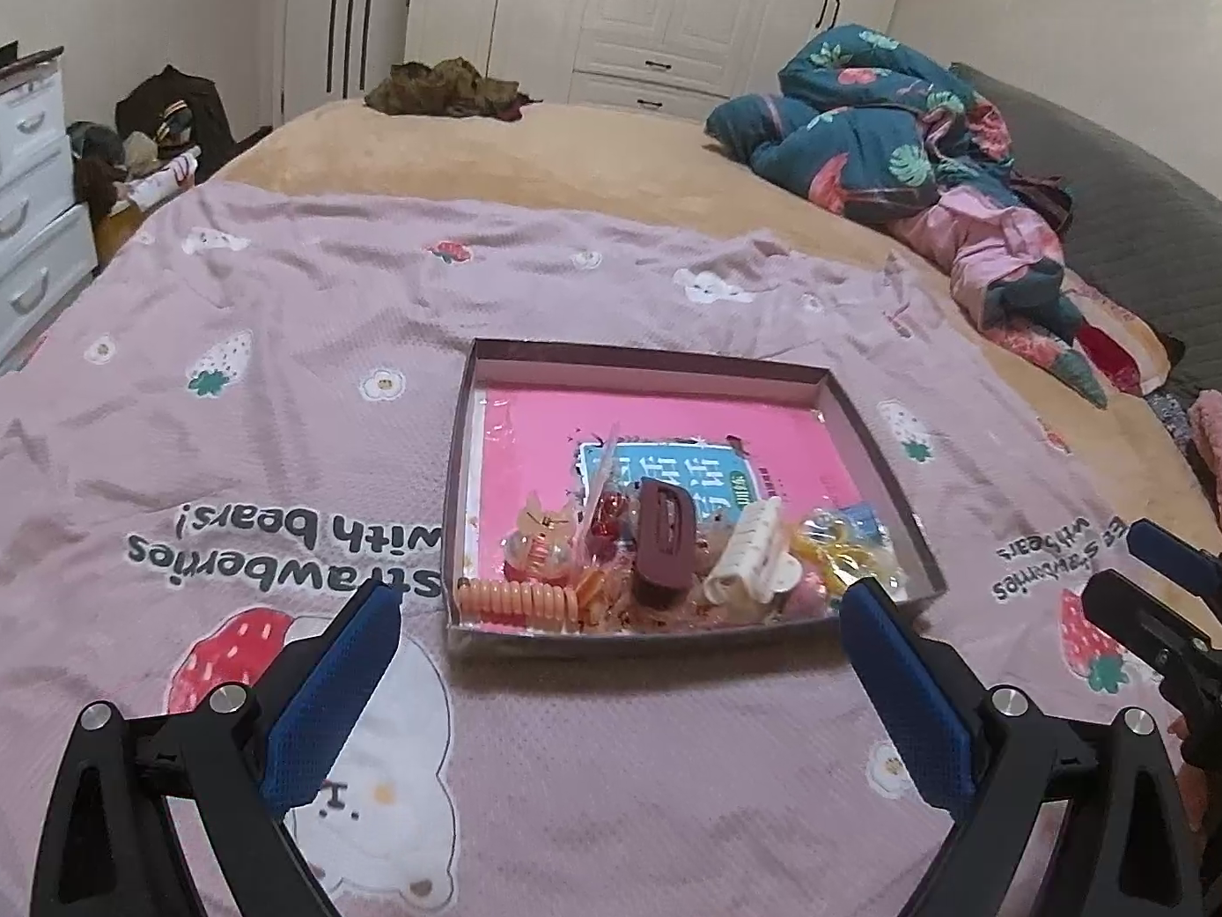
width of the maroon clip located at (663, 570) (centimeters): 3
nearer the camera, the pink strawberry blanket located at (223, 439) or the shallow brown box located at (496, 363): pink strawberry blanket
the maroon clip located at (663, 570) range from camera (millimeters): 274
